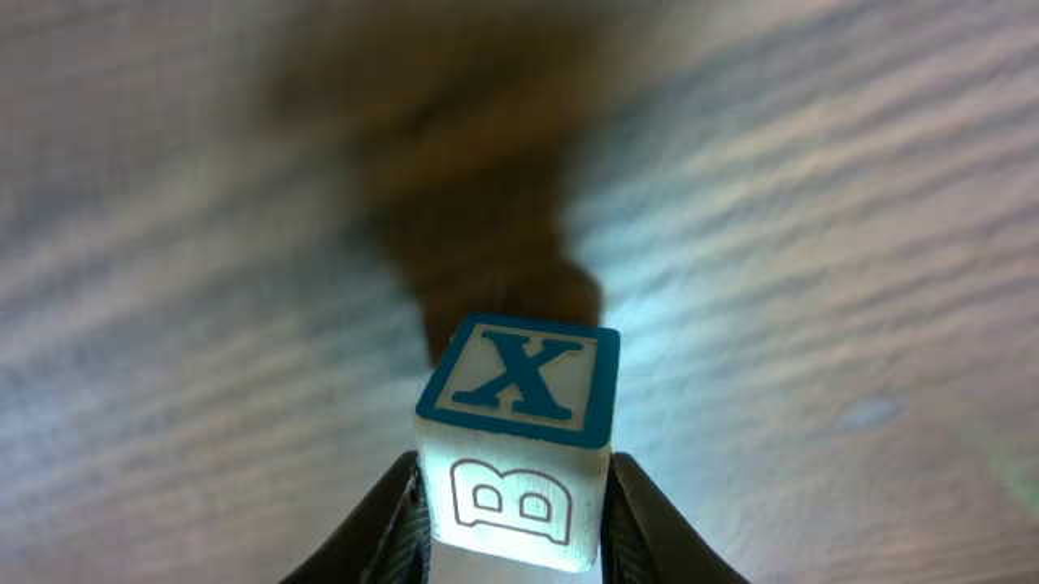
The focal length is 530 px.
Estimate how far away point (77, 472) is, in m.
0.121
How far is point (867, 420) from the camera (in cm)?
12.4
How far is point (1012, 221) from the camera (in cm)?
9.8
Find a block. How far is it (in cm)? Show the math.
Location: (513, 420)
Endpoints: (415, 429), (609, 452)
Size in the image = √((609 - 415)² + (452 - 429)²) = 195 px
Real size ≈ 2.9 cm
Distance = focal length · real size / size in the image = 530 · 2.9 / 195 = 7.9 cm
